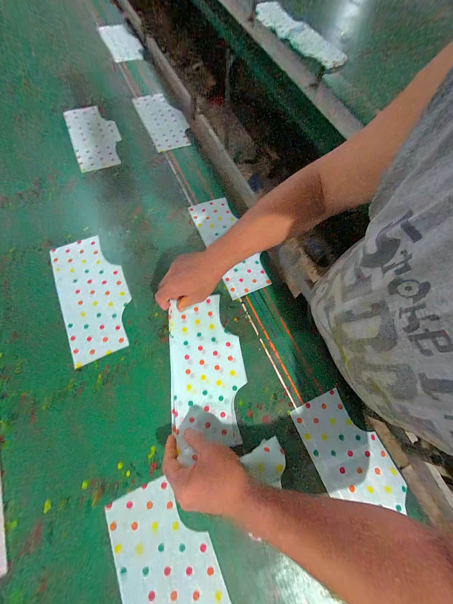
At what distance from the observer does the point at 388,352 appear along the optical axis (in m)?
0.26

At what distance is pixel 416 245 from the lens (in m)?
0.21

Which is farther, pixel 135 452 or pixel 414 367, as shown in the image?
pixel 135 452

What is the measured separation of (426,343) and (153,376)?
1.363 feet

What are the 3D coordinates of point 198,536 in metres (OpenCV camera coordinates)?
(-0.044, 0.364, 0.335)

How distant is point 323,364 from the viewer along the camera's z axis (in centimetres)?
44.6

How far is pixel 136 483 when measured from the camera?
1.168ft

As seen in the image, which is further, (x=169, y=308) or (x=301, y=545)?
(x=169, y=308)

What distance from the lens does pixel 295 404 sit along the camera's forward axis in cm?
41.5

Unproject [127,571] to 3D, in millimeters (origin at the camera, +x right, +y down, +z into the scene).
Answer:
(-147, 399, 319)

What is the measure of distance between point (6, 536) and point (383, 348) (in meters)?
0.61

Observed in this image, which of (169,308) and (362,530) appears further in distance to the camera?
(169,308)

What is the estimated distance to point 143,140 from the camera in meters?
0.68

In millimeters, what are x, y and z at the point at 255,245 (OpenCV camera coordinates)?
(53, -102, 388)

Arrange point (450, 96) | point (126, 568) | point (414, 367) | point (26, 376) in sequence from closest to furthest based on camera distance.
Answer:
point (450, 96), point (414, 367), point (126, 568), point (26, 376)

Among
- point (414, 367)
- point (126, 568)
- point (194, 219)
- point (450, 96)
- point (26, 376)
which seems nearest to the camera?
point (450, 96)

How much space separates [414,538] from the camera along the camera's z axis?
0.783 ft

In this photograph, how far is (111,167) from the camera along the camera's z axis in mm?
633

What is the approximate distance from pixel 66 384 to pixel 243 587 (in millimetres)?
429

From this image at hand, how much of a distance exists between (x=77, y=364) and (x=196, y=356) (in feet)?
0.76

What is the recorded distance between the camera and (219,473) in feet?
1.05

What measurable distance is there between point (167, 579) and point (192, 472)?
0.16 meters

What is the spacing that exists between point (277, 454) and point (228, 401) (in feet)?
0.38
